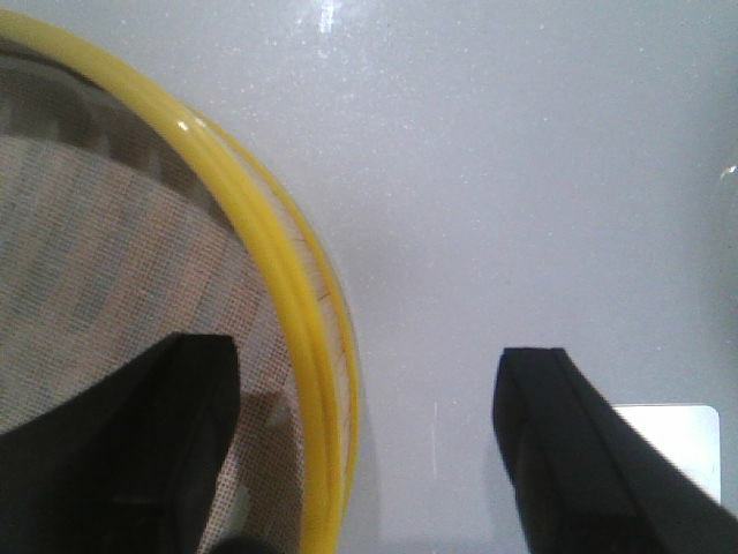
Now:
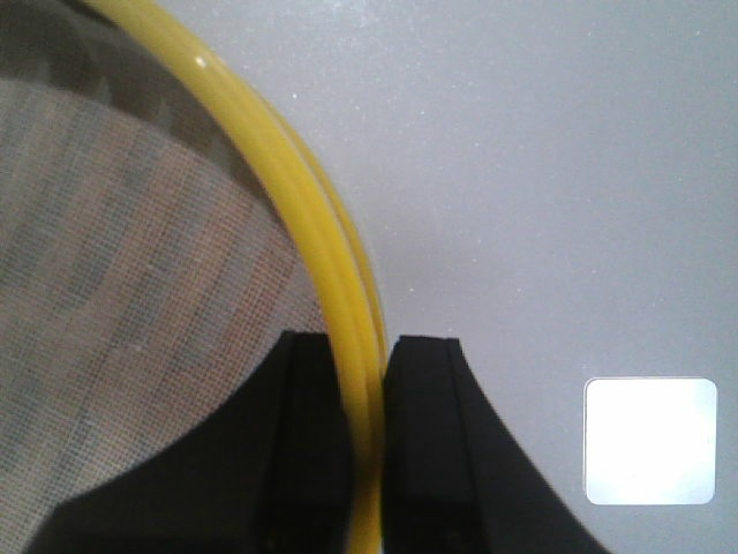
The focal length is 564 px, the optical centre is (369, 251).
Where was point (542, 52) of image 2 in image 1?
[510, 102]
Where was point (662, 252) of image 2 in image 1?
[615, 270]
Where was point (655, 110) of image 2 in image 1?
[606, 150]
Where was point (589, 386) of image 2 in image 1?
hidden
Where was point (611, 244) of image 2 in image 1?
[572, 263]
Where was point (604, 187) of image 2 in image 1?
[565, 215]
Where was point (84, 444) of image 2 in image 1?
hidden
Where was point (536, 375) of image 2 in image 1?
hidden
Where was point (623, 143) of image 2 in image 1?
[580, 178]
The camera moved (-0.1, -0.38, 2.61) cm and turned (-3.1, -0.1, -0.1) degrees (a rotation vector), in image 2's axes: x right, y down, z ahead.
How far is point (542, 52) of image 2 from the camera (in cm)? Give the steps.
In image 1: (510, 102)
Lens distortion: small
Corrected for the turn = (510, 102) rotated by (3.1, 0.1, 0.1) degrees = (514, 69)
Shift in x = 514 − 542 = -28 px
Pixels from centre = 514 − 369 = 145 px
Depth = (focal length × move right − pixels from centre × move ahead) ÷ shift = (564 × (-0.1) − 145 × 2.61) ÷ (-28) = (-56.4 − 378.45) ÷ (-28) = -434.85 ÷ (-28) = 15.5 cm
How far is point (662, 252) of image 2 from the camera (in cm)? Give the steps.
In image 1: (615, 270)
Lens distortion: small
Corrected for the turn = (615, 270) rotated by (3.1, 0.1, 0.1) degrees = (616, 240)
Shift in x = 616 − 662 = -46 px
Pixels from centre = 616 − 369 = 247 px
Depth = (focal length × move right − pixels from centre × move ahead) ÷ shift = (564 × (-0.1) − 247 × 2.61) ÷ (-46) = (-56.4 − 644.67) ÷ (-46) = -701.07 ÷ (-46) = 15.2 cm
